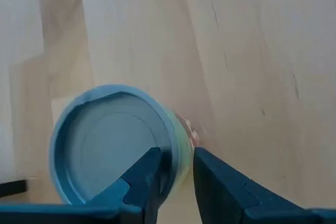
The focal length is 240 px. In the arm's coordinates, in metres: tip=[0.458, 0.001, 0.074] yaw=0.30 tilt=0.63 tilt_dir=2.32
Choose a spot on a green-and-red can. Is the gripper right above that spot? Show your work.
Green-and-red can: at (111, 140)
Spot straight below the gripper: (175, 157)
Error right in the picture ≈ -0.034 m
Error up in the picture ≈ 0.009 m
Picture right, in the arm's axes = (cos(yaw), sin(yaw)) = (cos(0.30), sin(0.30)) = (0.955, 0.296)
Picture up, in the arm's axes = (-sin(yaw), cos(yaw)) = (-0.296, 0.955)
Move = error right * picture right + error up * picture up = -0.034 * (0.955, 0.296) + 0.009 * (-0.296, 0.955) = (-0.035, -0.001) m
Goal = tip + move = (0.458, 0.001) + (-0.035, -0.001) = (0.423, 0.000) m
Length of the move = sqrt((-0.035)^2 + (-0.001)^2) = 0.035 m
Lined up (within 0.02 m)? 0.035 >= 0.02, so no
